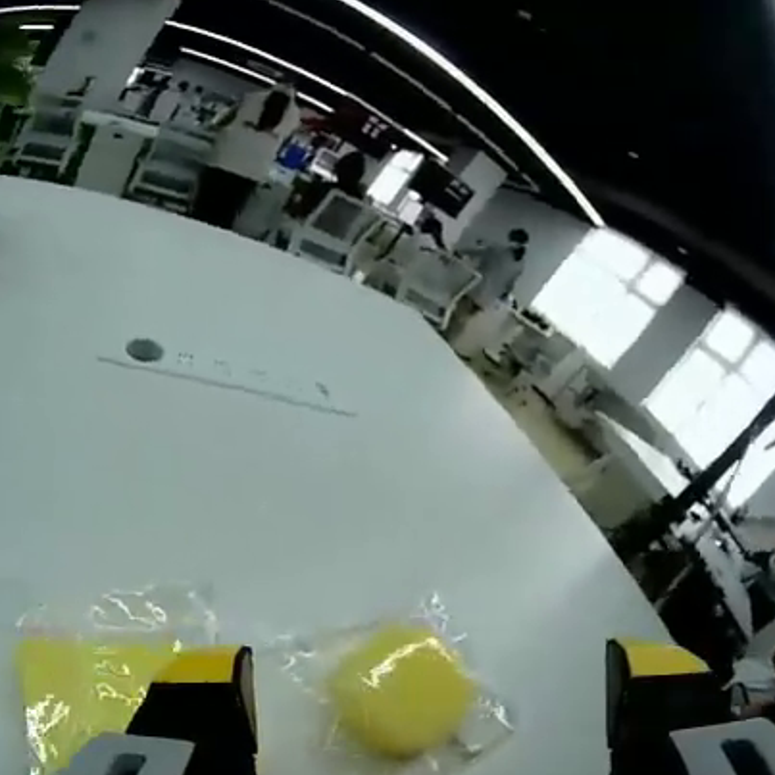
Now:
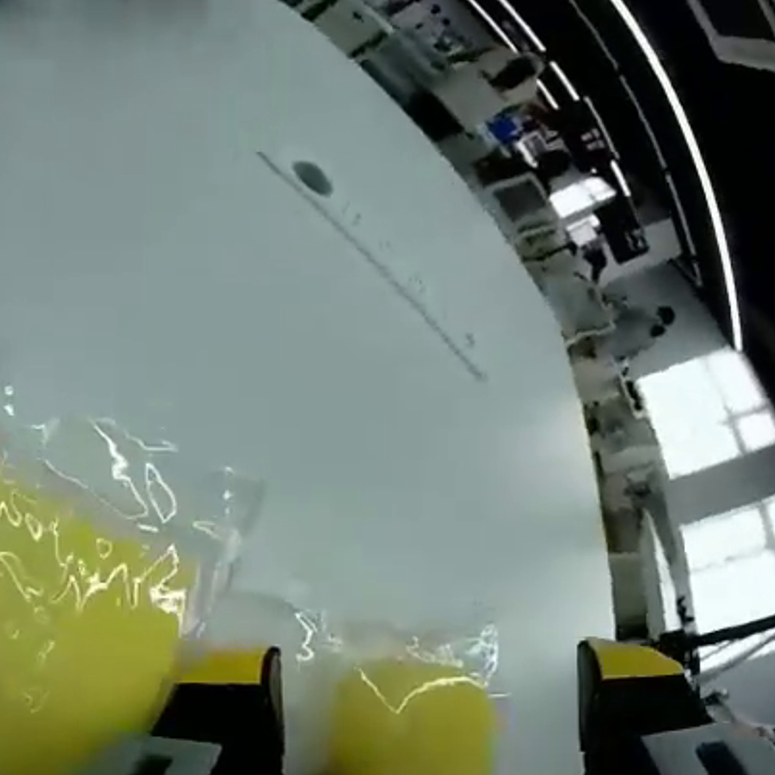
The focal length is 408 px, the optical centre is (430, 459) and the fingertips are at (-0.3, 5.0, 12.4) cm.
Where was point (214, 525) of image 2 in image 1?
[194, 617]
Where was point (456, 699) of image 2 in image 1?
[421, 659]
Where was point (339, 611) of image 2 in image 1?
[308, 631]
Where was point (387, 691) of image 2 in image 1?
[364, 671]
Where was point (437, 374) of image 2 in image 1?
[311, 437]
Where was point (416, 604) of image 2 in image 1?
[368, 606]
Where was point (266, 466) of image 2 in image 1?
[210, 567]
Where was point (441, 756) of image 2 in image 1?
[424, 701]
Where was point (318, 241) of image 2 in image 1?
[173, 399]
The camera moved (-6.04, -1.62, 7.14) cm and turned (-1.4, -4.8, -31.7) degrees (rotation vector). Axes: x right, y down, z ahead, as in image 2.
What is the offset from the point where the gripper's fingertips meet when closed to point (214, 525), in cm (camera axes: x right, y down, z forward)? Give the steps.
In image 1: (194, 617)
Lens distortion: large, but it mostly cancels out here
With the camera's turn undone = (194, 617) rotated by (1.4, 4.8, 31.7) degrees = (196, 469)
Disparity in y = 469 - 525 = -56 px
Pixels from centre = 469 - 459 = 10 px
Depth = (focal length * move down - pixels from centre * move ahead) / disparity = (408 * (-1.62) - 10 * 7.14) / (-56) = (-660.96 - 71.4) / (-56) = -732.36 / (-56) = 13.1 cm
Right of the camera ≈ -7.8 cm
Down from the camera ≈ 2.4 cm
Offset = (right, down, depth) - fingertips = (-7.8, 2.4, 13.1) - (-0.3, 5.0, 12.4) = (-7.5, -2.6, 0.7) cm
Would closing now pinch that exact spot? no
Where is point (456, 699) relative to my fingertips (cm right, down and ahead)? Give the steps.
In image 1: (421, 659)
Lens distortion: too large to triangulate
Estimated depth ≈ 15.1 cm
Right of the camera ≈ 1.1 cm
Down from the camera ≈ 10.1 cm
Offset = (right, down, depth) - fingertips = (1.1, 10.1, 15.1) - (-0.3, 5.0, 12.4) = (1.4, 5.1, 2.7) cm
Would closing now pinch that exact spot? no
